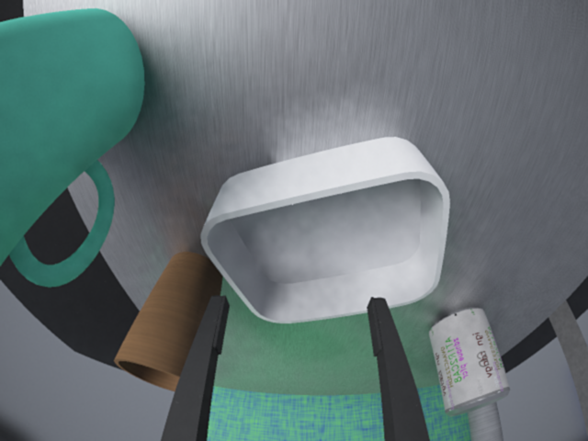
Prompt: Depth to the can at [468, 361], please. (Unit: cm)
Response: Maybe 19.3 cm.

Prompt: Depth to the tray at [331, 232], please. (Unit: cm)
Response: Maybe 17.0 cm.

Prompt: Depth to the spot at pixel [361, 352], please. (Unit: cm)
Response: Maybe 30.8 cm.

Prompt: Depth to the cup at [170, 321], please. (Unit: cm)
Response: Maybe 14.1 cm.

Prompt: Depth to the mug at [62, 123], please. (Unit: cm)
Response: Maybe 6.3 cm.

Prompt: Depth to the spot at pixel [255, 310], please. (Unit: cm)
Response: Maybe 17.3 cm.

